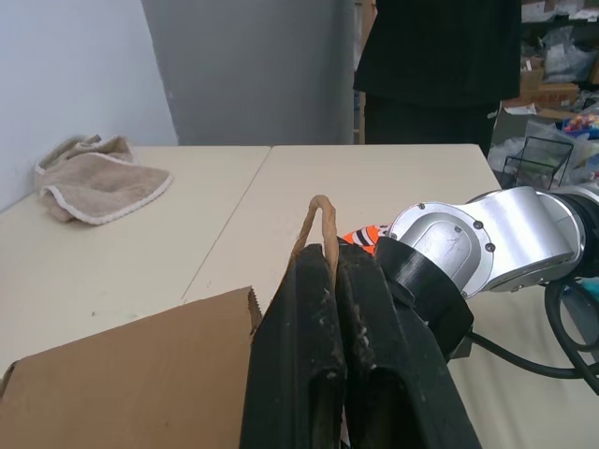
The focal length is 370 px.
### Estimate the distance that separates the spot at pixel (36, 195) and the spot at pixel (168, 277).
[A] 1137 millimetres
[B] 377 millimetres
[C] 655 millimetres
[B] 377 millimetres

### What's the distance to the spot at pixel (36, 195) from the camera position?
[A] 634 millimetres
[B] 318 millimetres
[A] 634 millimetres

### Which of these is closer to the viewer: the spot at pixel (573, 411) or the spot at pixel (160, 175)?
[A] the spot at pixel (160, 175)
[B] the spot at pixel (573, 411)
[B] the spot at pixel (573, 411)

### For my depth test, please say which of the spot at pixel (40, 167) and the spot at pixel (168, 277) is the farther object.
[A] the spot at pixel (40, 167)
[B] the spot at pixel (168, 277)
[A] the spot at pixel (40, 167)

